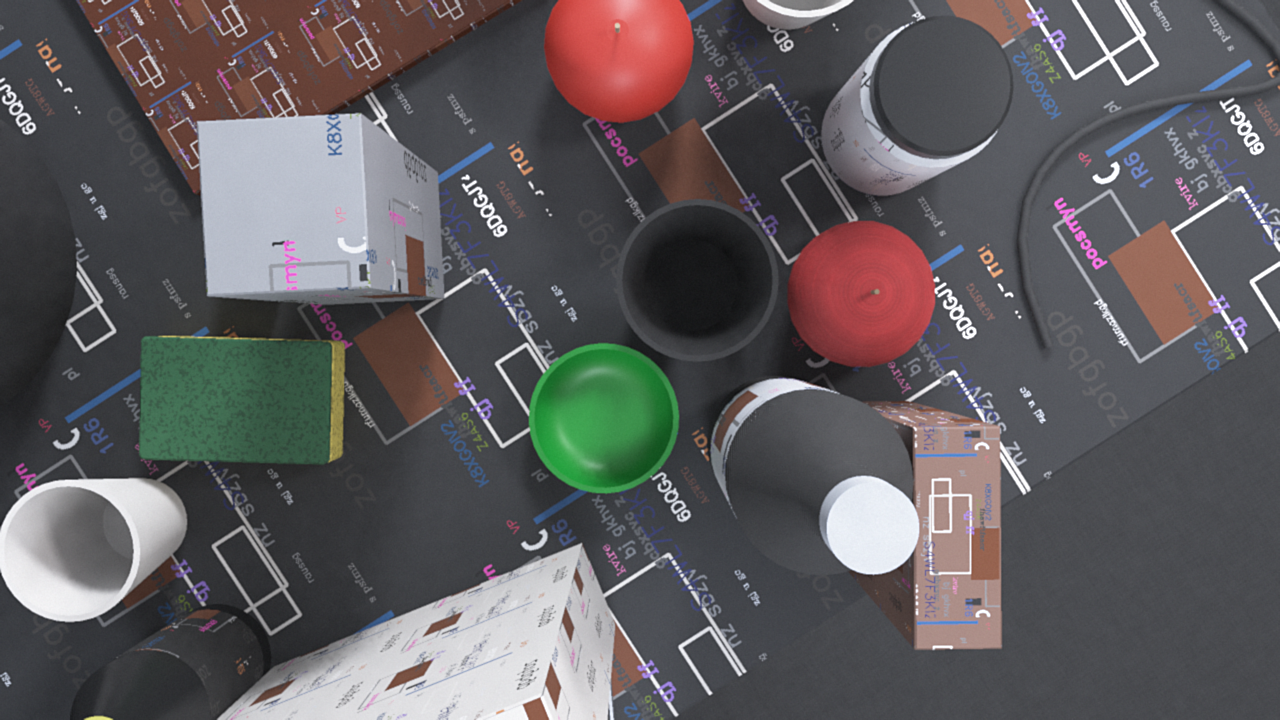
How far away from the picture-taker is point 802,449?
0.488m

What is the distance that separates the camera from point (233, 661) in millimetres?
656

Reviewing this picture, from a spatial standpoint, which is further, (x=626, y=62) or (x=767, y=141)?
(x=767, y=141)

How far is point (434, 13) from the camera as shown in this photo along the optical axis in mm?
694

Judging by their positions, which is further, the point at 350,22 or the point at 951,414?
the point at 350,22

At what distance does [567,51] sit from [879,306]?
0.204 metres

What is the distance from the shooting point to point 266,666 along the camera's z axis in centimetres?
70.6

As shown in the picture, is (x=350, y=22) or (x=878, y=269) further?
(x=350, y=22)

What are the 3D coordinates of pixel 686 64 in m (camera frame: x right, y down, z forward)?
(0.024, -0.154, 0.658)

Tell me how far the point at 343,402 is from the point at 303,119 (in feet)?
0.765

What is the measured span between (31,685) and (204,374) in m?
0.212

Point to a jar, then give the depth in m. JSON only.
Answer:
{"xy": [918, 105], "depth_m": 0.557}

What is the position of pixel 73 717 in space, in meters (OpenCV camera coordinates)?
(-0.261, 0.165, 0.582)

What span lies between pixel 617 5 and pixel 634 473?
0.249 m

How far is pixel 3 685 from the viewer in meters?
0.715

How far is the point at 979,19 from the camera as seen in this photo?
27.76 inches

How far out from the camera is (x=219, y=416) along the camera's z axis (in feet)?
2.216

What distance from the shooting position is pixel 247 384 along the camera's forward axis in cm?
67.5
